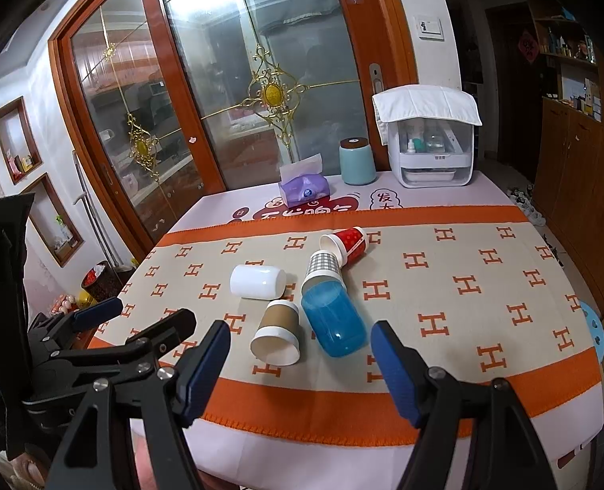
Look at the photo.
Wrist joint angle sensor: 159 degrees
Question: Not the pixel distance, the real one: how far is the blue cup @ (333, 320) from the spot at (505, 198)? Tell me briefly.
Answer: ~65.7 centimeters

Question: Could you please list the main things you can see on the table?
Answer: Several cups, a tissue pack, a lidded canister, a storage box and a patterned tablecloth

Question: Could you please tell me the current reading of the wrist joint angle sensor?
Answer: The wrist joint angle sensor reads 159 degrees.

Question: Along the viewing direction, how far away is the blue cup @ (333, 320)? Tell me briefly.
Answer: About 32.3 centimeters from the camera.

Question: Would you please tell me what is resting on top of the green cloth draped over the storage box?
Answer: The cloth on the box is white, not green, and nothing appears to be resting on it.

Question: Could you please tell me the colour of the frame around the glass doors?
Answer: Reddish brown

